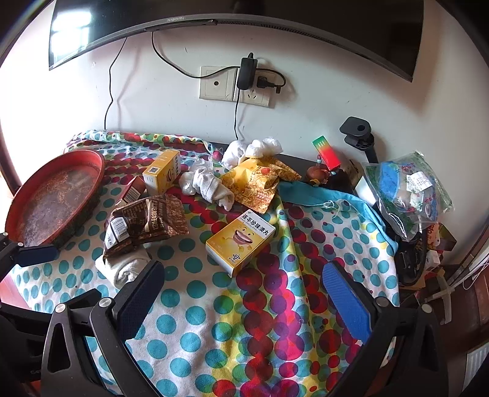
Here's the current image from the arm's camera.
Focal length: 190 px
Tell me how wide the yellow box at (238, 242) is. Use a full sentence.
The width across the yellow box at (238, 242) works out to 55 mm.
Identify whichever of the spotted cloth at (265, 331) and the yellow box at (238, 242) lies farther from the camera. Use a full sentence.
Between the spotted cloth at (265, 331) and the yellow box at (238, 242), the more distant from the lens is the yellow box.
